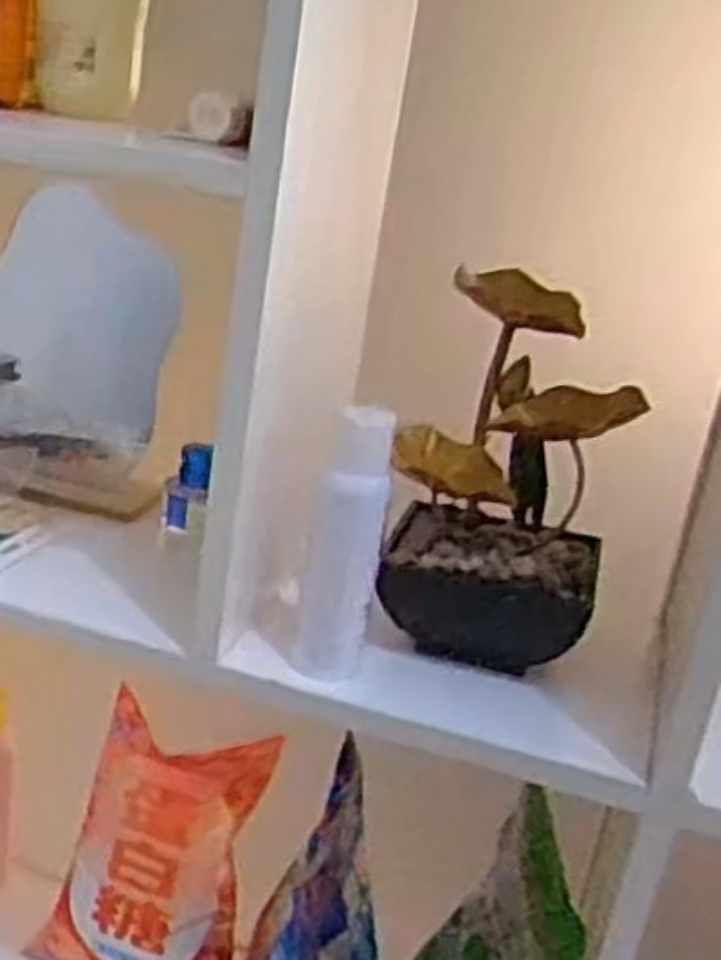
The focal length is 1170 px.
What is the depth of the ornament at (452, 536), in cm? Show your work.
Edges: (559, 289), (457, 663)
Actual size ≈ 23.6 cm
Size in the image = sqrt((559 - 457)^2 + (663 - 289)^2) = 388 px
Depth = focal length * actual size / size in the image = 1170 * 23.6 / 388 = 71.2 cm
